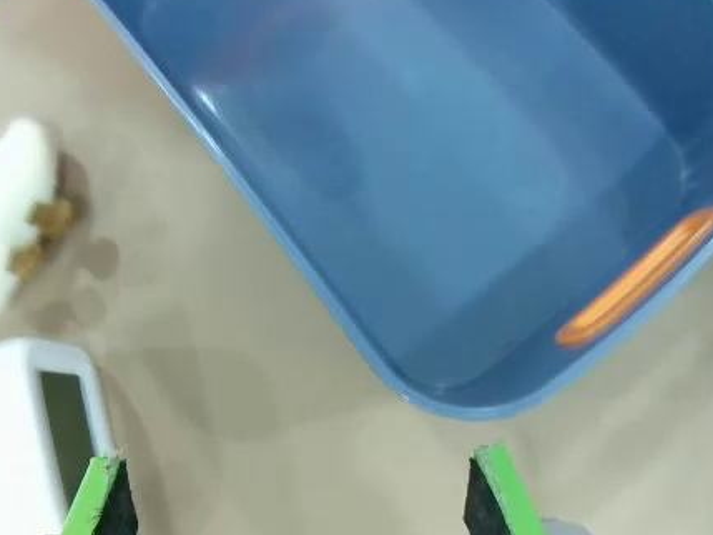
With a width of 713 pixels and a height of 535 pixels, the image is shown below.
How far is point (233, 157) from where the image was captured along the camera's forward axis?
28.0cm

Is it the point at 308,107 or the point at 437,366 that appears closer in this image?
the point at 437,366

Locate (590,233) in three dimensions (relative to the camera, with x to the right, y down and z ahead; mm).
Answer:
(110, -17, 269)

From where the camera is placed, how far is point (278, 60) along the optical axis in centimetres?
29.0

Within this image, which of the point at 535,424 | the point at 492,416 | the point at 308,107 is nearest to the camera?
the point at 492,416

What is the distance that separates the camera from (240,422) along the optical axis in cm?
26.6

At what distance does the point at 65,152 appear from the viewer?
29.5 cm

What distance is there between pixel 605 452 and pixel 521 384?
0.107 m

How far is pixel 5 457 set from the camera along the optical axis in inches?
7.78

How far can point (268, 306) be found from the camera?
276 mm

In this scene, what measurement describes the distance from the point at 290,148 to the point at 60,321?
14.4 cm

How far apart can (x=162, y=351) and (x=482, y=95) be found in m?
0.198

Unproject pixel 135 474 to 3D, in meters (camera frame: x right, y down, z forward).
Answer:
(-0.105, 0.099, 0.263)

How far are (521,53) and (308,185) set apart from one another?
0.418ft

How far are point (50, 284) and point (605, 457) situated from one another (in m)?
0.287

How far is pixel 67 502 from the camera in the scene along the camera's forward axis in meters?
0.203

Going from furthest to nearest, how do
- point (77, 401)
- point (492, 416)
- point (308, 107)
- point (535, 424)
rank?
point (308, 107) > point (535, 424) > point (77, 401) > point (492, 416)

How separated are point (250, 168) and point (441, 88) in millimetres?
100

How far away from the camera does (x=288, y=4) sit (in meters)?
0.296

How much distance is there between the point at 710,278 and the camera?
272mm

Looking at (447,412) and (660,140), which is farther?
(660,140)

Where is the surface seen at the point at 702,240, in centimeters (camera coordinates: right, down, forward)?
(12.0, -1.1, 18.5)

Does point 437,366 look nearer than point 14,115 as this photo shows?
Yes
